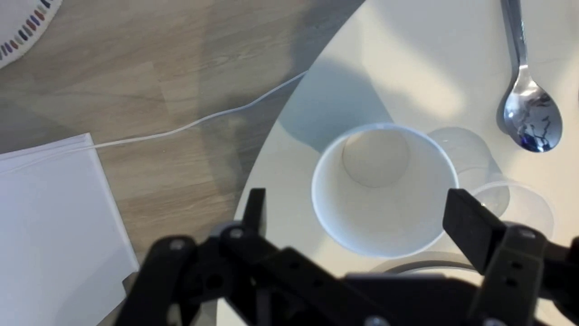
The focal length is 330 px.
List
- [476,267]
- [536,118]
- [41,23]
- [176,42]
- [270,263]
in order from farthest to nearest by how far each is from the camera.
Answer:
1. [41,23]
2. [176,42]
3. [536,118]
4. [476,267]
5. [270,263]

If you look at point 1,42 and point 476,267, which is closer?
point 476,267

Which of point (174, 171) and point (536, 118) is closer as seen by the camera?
point (536, 118)

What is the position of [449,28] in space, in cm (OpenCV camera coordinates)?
(13.2, -11.4, 28.0)

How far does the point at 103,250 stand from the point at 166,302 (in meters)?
1.498

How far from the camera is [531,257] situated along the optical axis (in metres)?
0.095

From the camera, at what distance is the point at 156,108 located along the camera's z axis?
123.6 cm

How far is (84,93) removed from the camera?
4.224ft

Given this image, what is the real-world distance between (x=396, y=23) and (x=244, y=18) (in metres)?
0.902

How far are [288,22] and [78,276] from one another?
1.181 meters

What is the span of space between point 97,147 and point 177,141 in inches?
14.42

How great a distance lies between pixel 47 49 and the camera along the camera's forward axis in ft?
4.186

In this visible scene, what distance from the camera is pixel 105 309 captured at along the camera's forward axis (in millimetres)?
1339

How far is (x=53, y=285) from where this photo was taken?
44.64 inches

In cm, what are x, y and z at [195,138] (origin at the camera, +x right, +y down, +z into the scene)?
(-36.1, -9.4, 123.6)

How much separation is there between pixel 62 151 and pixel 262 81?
78.0 centimetres

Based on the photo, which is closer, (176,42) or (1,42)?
(176,42)

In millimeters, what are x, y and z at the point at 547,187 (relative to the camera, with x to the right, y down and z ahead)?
(227, 21, 296)

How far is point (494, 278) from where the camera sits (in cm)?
8.6

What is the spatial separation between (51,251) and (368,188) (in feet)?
4.101

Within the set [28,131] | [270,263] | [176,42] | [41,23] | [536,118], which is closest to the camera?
[270,263]

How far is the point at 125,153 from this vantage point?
51.96 inches

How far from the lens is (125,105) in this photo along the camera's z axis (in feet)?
4.138
